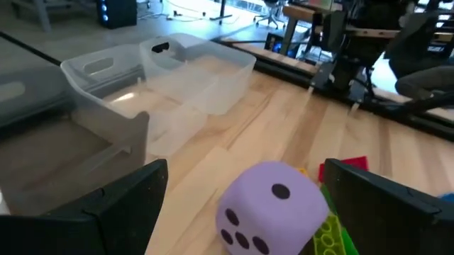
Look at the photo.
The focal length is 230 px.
1. Sideways, where's the purple die compared to the fingertips? [cm]
2.4 right
2. how much further does the gripper need to advance to be level with the purple die
[cm] Leave out the unit.
5.1
3. State the up/down offset of the purple die from the gripper's pointing line in the gripper's own frame. [cm]
7.0 down
